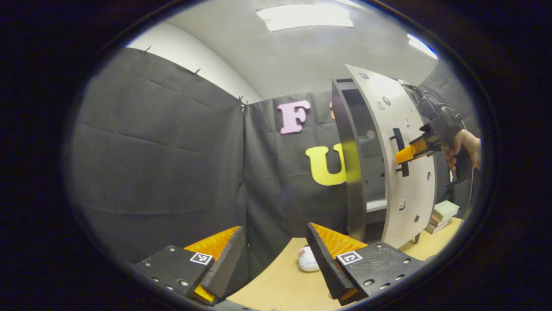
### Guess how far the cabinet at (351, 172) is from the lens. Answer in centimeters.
Depth: 59.8 centimetres.

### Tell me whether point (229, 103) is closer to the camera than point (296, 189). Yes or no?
no

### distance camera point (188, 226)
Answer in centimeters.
I'd say 52.8 centimetres.

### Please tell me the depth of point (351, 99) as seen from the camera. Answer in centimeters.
It's roughly 63.4 centimetres from the lens.

